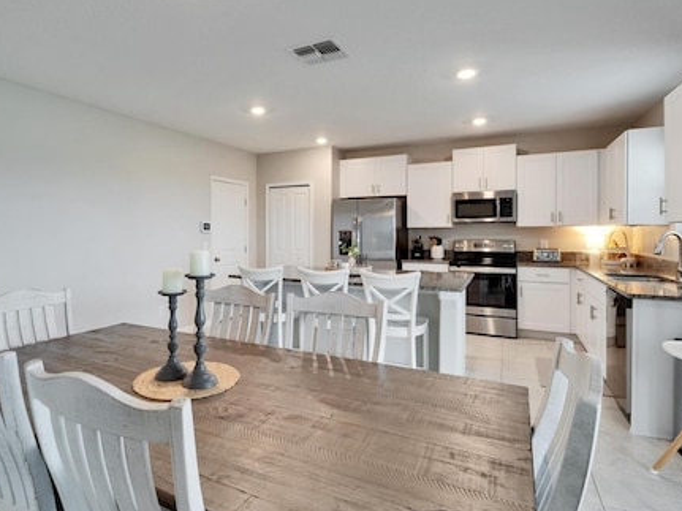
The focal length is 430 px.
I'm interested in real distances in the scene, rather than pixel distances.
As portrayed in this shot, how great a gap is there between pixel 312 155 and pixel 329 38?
342cm

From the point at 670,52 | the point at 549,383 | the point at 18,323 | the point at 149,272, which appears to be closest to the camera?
the point at 549,383

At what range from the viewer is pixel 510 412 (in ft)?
4.47

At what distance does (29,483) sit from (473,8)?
2.74 meters

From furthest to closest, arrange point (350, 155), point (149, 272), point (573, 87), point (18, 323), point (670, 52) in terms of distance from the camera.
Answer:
point (350, 155), point (149, 272), point (573, 87), point (670, 52), point (18, 323)

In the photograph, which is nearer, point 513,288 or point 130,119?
point 130,119

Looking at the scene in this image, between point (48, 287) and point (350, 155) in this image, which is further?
point (350, 155)

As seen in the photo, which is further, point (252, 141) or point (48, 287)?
point (252, 141)

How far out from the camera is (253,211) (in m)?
6.27

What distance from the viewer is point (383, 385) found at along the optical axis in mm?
1531

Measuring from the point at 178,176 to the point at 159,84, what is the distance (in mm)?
1688

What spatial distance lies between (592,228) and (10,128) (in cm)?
604

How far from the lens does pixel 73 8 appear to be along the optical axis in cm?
204

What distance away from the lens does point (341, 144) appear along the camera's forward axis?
583cm

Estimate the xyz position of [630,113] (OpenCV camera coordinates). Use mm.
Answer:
(2875, -1462, 4672)

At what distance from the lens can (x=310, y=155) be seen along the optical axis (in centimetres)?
598

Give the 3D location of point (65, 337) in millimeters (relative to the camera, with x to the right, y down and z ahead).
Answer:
(-1388, 412, 2005)

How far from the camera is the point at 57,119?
3.36 metres

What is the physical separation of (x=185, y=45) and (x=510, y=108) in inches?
122

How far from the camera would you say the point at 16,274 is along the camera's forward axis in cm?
309

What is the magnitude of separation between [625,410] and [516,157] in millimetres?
3103

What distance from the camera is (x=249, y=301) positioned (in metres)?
2.16

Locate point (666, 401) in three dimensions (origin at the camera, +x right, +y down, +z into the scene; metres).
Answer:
(1.89, 0.85, 2.88)
